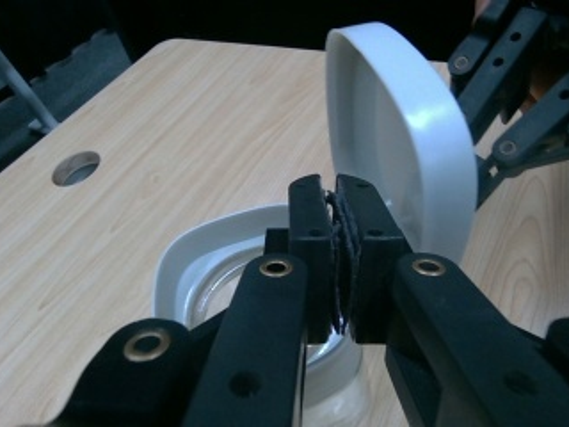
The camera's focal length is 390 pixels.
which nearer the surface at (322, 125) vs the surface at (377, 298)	The surface at (377, 298)
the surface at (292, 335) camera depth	5.8cm
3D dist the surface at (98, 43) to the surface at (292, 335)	260.4cm
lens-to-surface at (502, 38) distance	14.8cm
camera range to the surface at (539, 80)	16.7cm
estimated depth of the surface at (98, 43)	222.6cm
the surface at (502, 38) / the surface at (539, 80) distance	3.6cm
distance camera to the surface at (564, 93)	13.2cm
